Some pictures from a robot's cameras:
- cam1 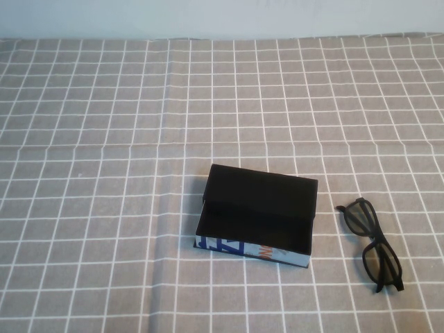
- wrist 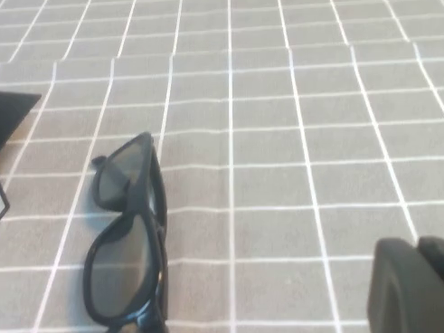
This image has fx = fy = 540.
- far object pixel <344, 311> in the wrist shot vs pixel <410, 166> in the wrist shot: Pixel <410, 166> in the wrist shot.
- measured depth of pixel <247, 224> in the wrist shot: 0.312 metres.
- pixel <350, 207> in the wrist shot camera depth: 0.319 metres.
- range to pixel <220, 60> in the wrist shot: 0.461 metres.
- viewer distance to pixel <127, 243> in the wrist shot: 0.301 metres.
